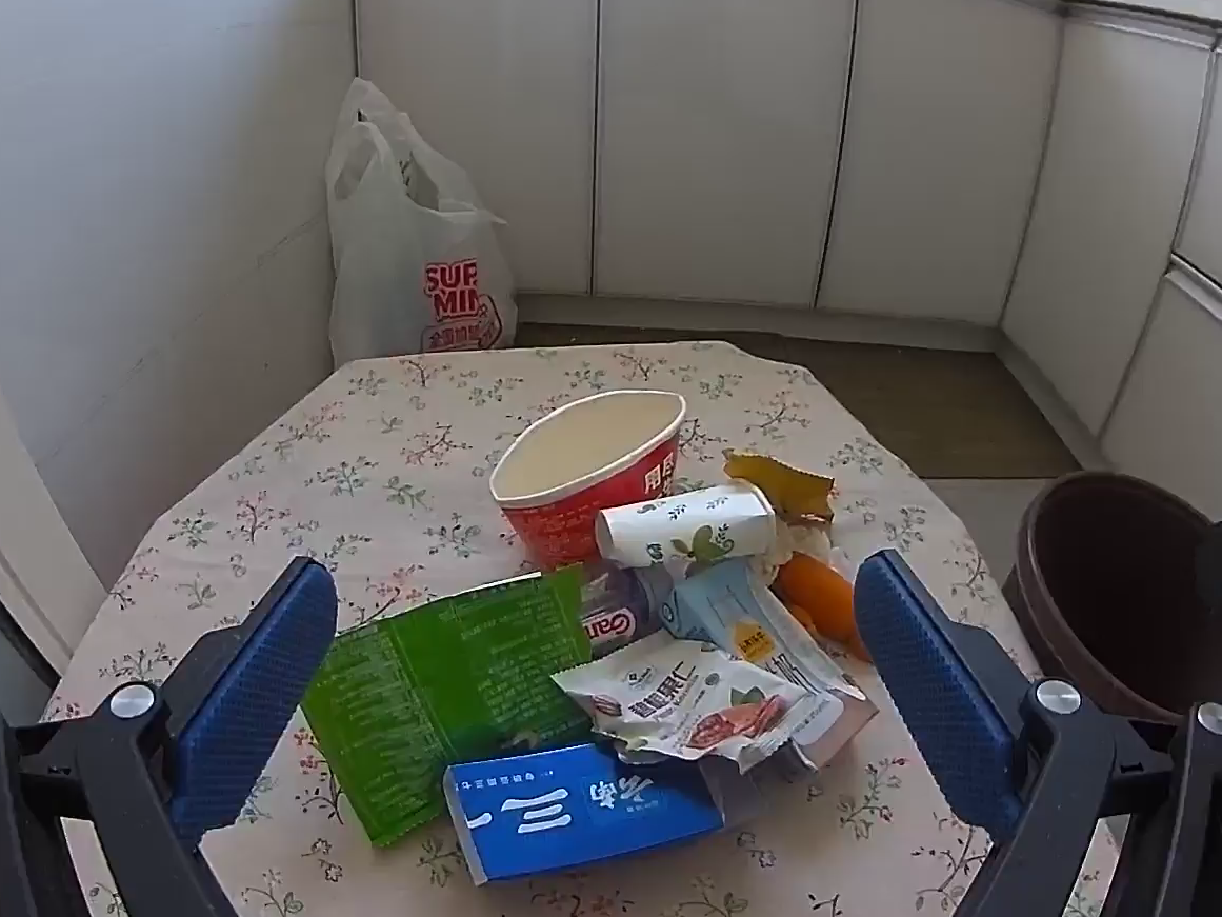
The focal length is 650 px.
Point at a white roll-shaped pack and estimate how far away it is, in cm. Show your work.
Position in the image: (687, 536)
Opposite edges: (598, 545), (774, 513)
Span in the image = sqrt((774 - 598)^2 + (545 - 513)^2) = 179 px
Real span: about 9.1 cm
Depth = focal length * real span / span in the image = 650 * 9.1 / 179 = 33.0 cm
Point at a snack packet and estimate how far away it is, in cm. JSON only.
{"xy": [714, 704], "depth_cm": 26.4}
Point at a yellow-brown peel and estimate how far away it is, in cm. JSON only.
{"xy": [782, 483], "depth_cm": 34.8}
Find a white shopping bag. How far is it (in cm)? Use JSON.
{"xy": [408, 246], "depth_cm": 89.7}
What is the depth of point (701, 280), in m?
1.137
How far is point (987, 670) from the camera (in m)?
0.071
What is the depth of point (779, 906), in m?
0.217
